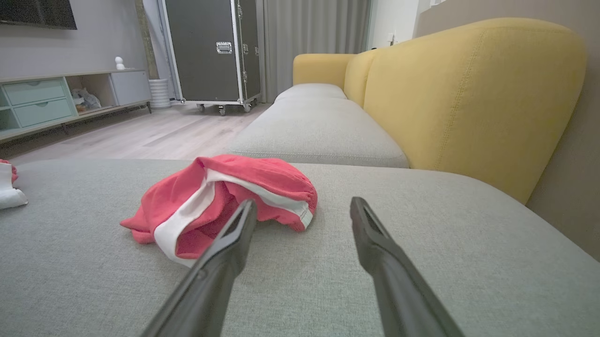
(1) Compared with pixel [517, 35], is pixel [536, 182] closer to the camera? True or false?
Solution: False
(2) What's the range from the camera to pixel [258, 262]? [centimetres] No need to be exact.
Solution: 24 cm
(3) Which is nearer in depth, pixel [311, 123] or pixel [288, 252]?
Solution: Pixel [288, 252]
(4) Determine whether pixel [419, 87] is positioned at a distance of less than 33 cm from the camera. True or false?
Solution: False
(5) How far away does pixel [65, 274] sit from the point where this was shot? [centimetres] No need to be exact.
Solution: 22 cm
(6) Say how far pixel [536, 182] is from pixel [288, 252]. [centimetres] No need to be exact.
Solution: 76 cm
